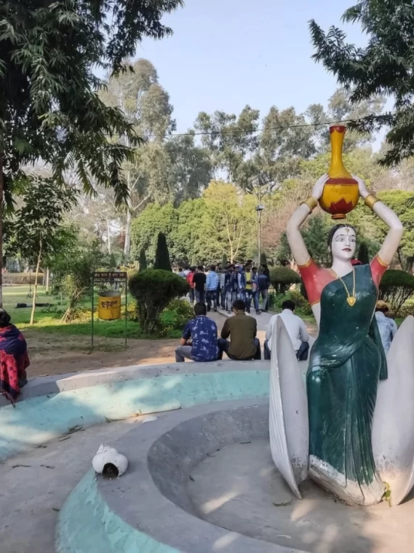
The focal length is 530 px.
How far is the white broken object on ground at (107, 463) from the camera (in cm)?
309.6
